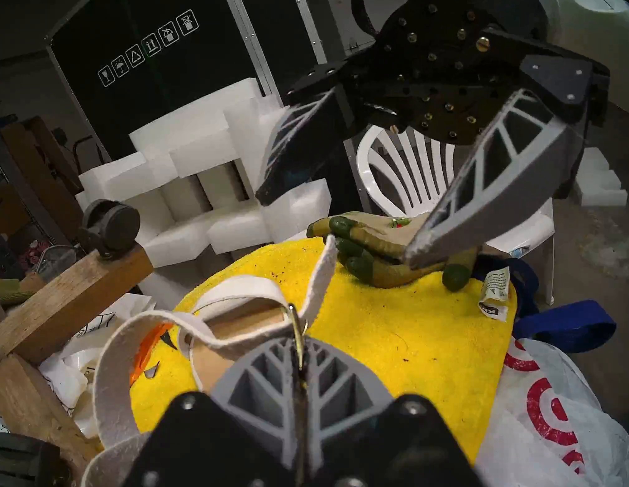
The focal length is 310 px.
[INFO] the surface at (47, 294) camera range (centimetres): 23.3
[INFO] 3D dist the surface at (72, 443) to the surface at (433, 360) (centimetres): 25.0
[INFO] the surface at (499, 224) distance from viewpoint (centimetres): 8.9
